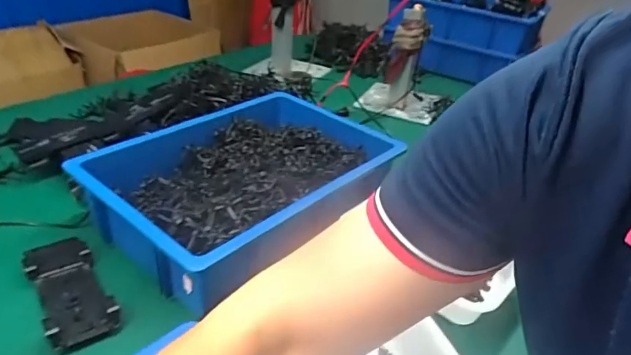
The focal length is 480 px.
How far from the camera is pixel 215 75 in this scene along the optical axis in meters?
1.113

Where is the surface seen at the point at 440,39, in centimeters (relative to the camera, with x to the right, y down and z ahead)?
(36.7, -40.3, 139.4)

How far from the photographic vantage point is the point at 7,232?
2.382 feet

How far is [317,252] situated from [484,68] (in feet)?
4.059

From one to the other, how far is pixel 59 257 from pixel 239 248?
28.2 cm

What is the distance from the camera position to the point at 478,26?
135.6 centimetres

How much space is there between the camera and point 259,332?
29.9 centimetres

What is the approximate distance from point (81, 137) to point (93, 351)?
44.6 cm

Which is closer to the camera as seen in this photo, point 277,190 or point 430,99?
point 277,190

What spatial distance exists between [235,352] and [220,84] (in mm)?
874

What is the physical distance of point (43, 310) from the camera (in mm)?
589

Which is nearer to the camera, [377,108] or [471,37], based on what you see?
[377,108]

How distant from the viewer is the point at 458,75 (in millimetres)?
1419

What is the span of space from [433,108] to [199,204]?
802mm

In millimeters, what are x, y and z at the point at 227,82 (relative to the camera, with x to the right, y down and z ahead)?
(-205, -222, 1112)

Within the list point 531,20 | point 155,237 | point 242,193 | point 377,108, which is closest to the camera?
point 155,237

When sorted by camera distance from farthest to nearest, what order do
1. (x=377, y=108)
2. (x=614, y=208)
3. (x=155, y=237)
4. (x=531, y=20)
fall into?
(x=531, y=20)
(x=377, y=108)
(x=155, y=237)
(x=614, y=208)

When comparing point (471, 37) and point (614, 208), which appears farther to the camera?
point (471, 37)

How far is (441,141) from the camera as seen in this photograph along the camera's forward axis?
0.255 m

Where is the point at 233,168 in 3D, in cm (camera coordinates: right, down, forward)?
(-12.5, -1.3, 72.8)

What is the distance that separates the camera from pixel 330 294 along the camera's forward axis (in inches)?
12.38

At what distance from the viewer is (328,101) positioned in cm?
116.7

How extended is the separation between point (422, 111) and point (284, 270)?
98.5 cm
